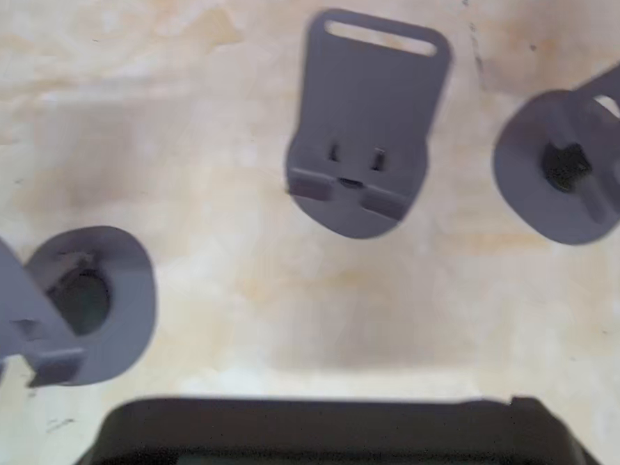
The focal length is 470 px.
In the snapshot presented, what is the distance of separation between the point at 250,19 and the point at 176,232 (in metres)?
0.13

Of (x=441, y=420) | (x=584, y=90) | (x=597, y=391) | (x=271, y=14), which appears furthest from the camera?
(x=271, y=14)

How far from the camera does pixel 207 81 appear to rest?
0.29 metres

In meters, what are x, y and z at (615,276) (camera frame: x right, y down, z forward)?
(0.174, 0.022, 0.263)

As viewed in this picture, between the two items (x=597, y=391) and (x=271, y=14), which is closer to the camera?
(x=597, y=391)

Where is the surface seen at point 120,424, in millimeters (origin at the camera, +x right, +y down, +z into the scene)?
(-30, 28, 80)

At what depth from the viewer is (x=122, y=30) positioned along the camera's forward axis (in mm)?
295

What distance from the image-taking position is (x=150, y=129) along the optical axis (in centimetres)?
29.0

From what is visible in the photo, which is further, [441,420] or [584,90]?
[584,90]

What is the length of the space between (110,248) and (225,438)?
24.5cm

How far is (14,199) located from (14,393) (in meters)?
0.10

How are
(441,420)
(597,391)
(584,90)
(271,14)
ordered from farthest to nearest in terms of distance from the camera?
(271,14) → (597,391) → (584,90) → (441,420)

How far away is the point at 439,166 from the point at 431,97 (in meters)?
0.10

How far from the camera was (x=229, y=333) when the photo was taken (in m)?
0.28

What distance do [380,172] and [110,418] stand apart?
0.16 m

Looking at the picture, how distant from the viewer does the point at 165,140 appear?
0.947 ft

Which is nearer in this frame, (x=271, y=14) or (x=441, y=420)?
(x=441, y=420)

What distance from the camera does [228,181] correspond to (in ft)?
0.93

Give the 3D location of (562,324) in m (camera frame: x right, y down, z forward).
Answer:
(0.142, 0.047, 0.264)

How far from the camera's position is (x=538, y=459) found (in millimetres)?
69

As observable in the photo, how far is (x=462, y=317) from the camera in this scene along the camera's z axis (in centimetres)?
26.9

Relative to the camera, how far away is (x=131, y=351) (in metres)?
0.28

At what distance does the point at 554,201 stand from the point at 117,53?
282mm
